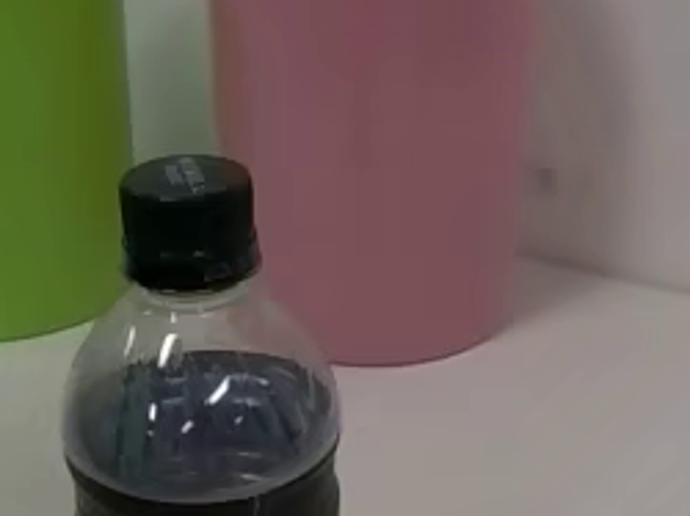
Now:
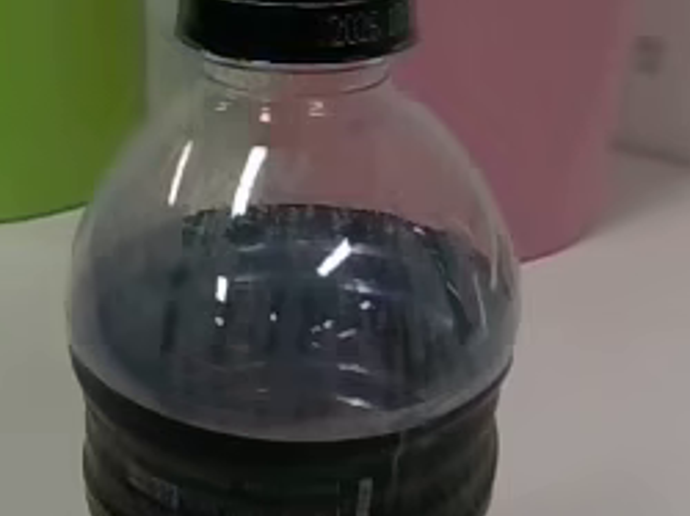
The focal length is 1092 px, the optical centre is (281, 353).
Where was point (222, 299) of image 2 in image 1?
[152, 419]
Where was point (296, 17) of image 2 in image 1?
[185, 266]
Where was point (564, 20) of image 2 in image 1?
[454, 173]
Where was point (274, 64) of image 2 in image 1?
[176, 291]
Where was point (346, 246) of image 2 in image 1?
[221, 390]
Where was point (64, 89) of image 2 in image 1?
[66, 230]
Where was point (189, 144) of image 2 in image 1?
[130, 333]
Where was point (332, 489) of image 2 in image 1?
out of view
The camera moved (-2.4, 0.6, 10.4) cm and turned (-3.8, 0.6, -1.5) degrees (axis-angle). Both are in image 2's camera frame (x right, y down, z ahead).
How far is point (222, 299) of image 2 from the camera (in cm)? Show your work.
Same point in image 1: (152, 419)
Lens distortion: small
With the camera's turn undone = (152, 419) rotated by (3.8, -0.6, 1.5) degrees = (140, 343)
Shift in x = 140 - 222 = -82 px
Pixels from centre = 140 - 281 = -141 px
Depth = (focal length * move right - pixels from centre * move ahead) / shift = (1092 * (-2.4) - (-141) * 10.4) / (-82) = (-2620.8 - (-1466.4)) / (-82) = -1154.4 / (-82) = 14.1 cm
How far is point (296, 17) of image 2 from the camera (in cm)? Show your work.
Same point in image 1: (185, 266)
Lens distortion: small
With the camera's turn undone = (185, 266) rotated by (3.8, -0.6, 1.5) degrees = (176, 190)
Shift in y = 190 - 17 = 173 px
Pixels from centre = 190 - 353 = -163 px
Depth = (focal length * move down - pixels from centre * move ahead) / shift = (1092 * 0.6 - (-163) * 10.4) / 173 = (655.2 - (-1695.2)) / 173 = 2350.4 / 173 = 13.6 cm
